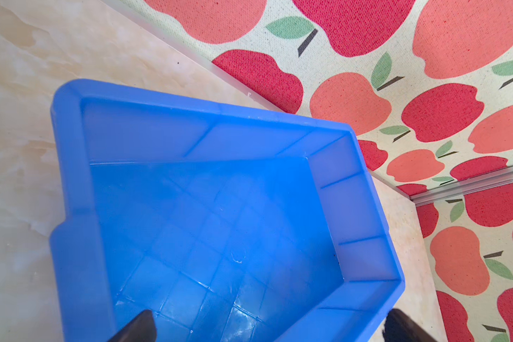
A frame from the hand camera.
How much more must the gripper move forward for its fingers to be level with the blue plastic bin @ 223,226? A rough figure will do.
0.16 m

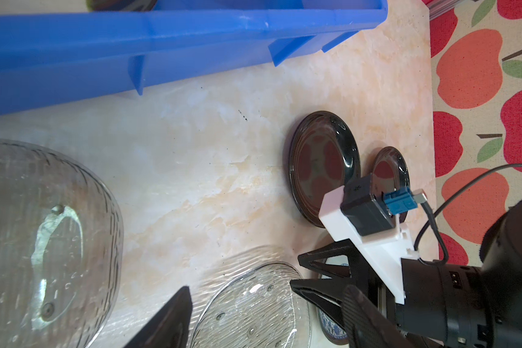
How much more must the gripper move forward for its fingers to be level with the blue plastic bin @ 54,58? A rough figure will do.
0.03 m

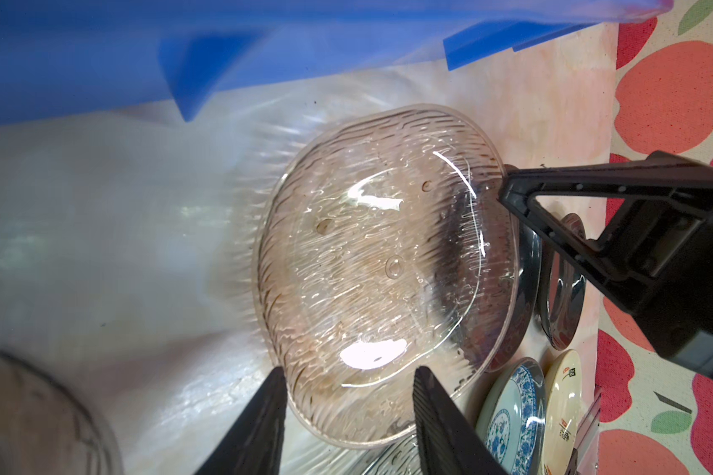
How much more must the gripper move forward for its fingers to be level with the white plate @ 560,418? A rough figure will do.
0.16 m

